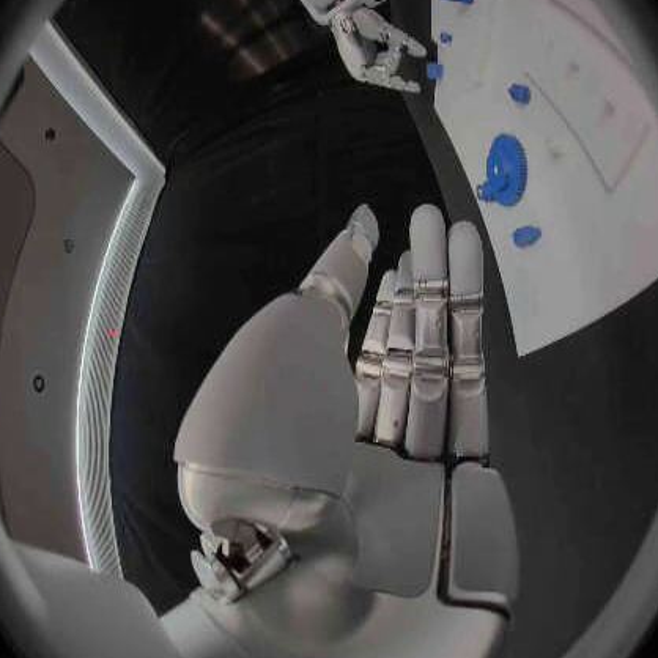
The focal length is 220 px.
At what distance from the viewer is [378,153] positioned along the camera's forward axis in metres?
0.889

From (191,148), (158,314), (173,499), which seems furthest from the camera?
(191,148)

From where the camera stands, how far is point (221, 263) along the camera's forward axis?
2.924ft

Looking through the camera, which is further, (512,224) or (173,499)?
(173,499)

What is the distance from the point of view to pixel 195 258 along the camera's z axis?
3.065 feet

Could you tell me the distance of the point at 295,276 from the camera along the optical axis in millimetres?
807

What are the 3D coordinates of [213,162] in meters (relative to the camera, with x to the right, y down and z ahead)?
(-0.780, -0.881, 1.163)

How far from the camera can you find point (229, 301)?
83.0cm

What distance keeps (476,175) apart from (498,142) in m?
0.081

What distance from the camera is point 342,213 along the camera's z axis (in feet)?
2.747

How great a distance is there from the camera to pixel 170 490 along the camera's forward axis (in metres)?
0.655

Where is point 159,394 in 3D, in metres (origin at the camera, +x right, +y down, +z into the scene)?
(-0.741, 0.236, 0.767)

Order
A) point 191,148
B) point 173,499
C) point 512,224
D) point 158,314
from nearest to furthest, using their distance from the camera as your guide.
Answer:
point 512,224, point 173,499, point 158,314, point 191,148

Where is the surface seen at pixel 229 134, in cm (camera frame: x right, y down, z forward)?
(-73.8, -112.9, 123.5)

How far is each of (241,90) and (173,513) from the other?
1972mm

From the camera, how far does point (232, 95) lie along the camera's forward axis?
42.62 inches

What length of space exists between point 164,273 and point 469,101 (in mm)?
1324

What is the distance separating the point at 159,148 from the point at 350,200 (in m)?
1.737

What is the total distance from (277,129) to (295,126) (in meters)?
0.119

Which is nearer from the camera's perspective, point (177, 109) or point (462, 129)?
point (462, 129)

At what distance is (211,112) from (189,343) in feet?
4.534

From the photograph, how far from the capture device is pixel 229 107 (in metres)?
1.143

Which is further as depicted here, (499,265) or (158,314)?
(158,314)
